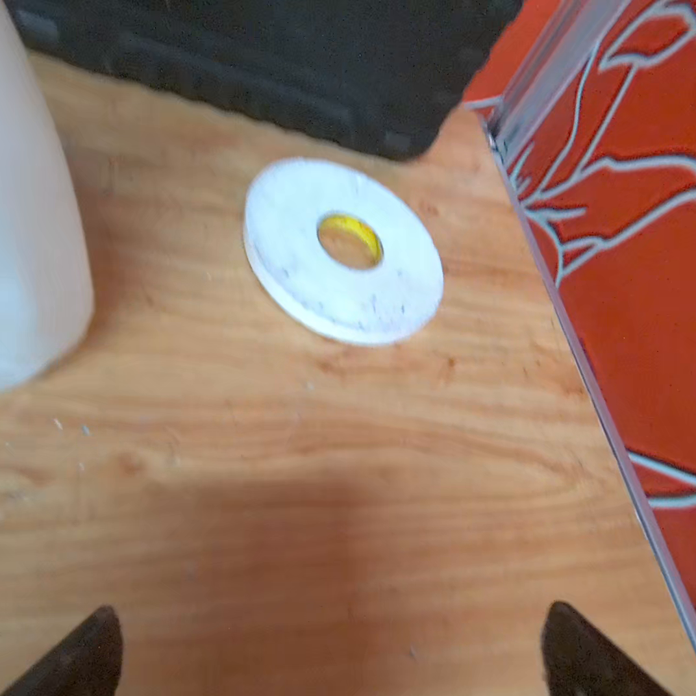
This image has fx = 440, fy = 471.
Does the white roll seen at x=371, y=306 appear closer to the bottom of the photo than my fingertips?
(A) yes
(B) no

B

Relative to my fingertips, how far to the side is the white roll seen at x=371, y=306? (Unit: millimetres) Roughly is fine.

18 millimeters right

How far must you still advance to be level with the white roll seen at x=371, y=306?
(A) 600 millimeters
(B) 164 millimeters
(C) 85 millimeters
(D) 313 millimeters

B

